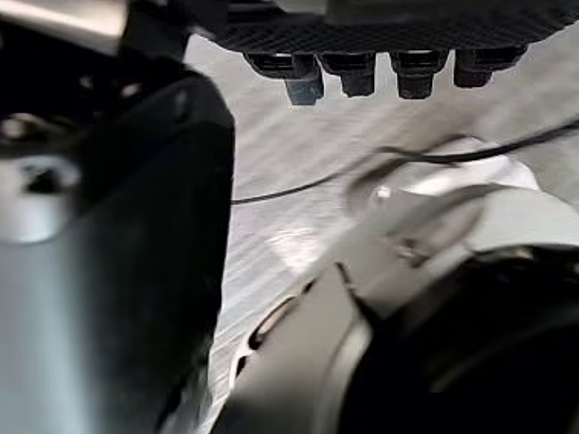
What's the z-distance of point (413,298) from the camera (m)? 0.113 metres.
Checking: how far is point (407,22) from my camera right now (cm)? 5.5 centimetres.
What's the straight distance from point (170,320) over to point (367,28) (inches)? 1.9 inches.
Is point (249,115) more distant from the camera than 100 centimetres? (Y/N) N.
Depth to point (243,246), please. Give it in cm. 63.8 centimetres.
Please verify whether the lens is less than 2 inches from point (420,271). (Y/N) N.
